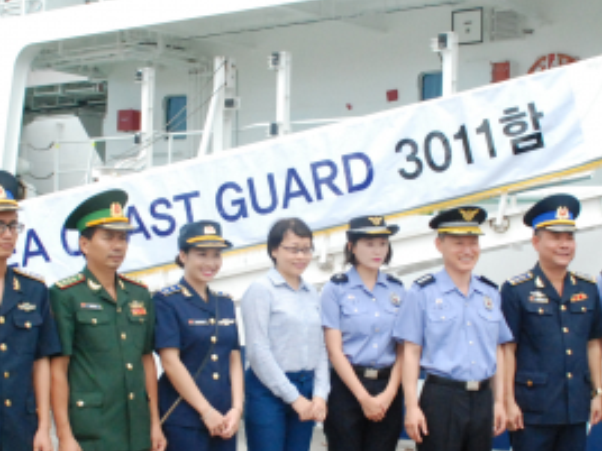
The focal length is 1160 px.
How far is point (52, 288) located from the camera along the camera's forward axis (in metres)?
3.84

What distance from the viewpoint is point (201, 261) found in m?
4.12

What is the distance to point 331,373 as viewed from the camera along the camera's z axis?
4529 mm

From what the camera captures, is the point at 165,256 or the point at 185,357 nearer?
the point at 185,357

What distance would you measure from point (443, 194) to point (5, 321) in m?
3.92

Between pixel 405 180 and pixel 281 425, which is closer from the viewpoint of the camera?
pixel 281 425

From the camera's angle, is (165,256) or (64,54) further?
(64,54)

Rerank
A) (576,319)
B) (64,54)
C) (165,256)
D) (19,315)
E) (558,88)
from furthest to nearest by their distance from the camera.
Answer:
(64,54) > (165,256) > (558,88) > (576,319) > (19,315)

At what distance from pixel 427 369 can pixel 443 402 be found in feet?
0.47

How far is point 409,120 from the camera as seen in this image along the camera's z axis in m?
7.19

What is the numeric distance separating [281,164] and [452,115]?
48.3 inches

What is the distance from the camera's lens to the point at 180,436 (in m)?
4.04

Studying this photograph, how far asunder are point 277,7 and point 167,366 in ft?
18.2

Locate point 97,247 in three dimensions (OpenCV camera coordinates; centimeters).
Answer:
(-68, 8, 388)

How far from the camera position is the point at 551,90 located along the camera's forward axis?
6.72 metres

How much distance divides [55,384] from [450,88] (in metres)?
5.23

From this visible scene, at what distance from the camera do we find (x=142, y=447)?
3863mm

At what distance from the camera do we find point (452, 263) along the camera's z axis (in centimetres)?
453

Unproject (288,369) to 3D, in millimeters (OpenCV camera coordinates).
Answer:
(-46, 534, 4279)

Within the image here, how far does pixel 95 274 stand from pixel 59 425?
20.9 inches

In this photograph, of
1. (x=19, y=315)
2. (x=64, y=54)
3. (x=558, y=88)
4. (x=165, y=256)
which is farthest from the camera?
(x=64, y=54)

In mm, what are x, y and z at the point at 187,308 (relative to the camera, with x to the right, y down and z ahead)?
(-401, 294, 4068)

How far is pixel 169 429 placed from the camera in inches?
159
